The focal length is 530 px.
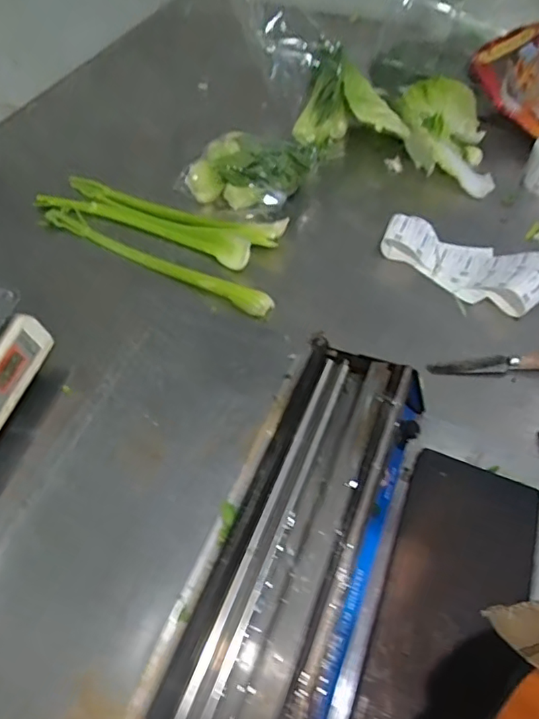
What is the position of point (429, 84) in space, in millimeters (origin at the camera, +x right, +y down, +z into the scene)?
(320, -533, 1138)

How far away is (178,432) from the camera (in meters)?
0.469

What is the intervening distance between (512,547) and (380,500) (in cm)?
12.6

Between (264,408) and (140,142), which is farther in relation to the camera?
(140,142)

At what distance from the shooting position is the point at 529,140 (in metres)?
1.118

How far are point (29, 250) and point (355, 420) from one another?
2.133ft

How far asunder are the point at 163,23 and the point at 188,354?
905 millimetres

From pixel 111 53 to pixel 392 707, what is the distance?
128.6cm

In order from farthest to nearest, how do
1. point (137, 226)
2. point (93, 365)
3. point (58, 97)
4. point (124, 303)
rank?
1. point (58, 97)
2. point (137, 226)
3. point (124, 303)
4. point (93, 365)

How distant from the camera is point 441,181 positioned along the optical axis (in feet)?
3.388

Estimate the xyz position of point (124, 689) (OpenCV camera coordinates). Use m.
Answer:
(-0.096, 0.217, 0.325)

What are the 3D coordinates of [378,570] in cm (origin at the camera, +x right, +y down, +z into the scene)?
(9.3, 18.2, 43.1)

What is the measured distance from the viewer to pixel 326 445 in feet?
1.505

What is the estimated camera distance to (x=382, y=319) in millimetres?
798

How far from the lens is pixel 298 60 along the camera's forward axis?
1063mm

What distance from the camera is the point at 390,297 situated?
810mm

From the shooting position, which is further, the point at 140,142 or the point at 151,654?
the point at 140,142

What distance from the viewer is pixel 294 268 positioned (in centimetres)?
88.2

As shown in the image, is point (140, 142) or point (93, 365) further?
point (140, 142)

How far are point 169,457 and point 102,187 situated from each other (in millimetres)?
678

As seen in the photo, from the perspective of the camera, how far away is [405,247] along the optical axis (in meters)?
0.878

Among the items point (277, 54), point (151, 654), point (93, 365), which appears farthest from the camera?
point (277, 54)

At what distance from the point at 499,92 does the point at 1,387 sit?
1.078 m
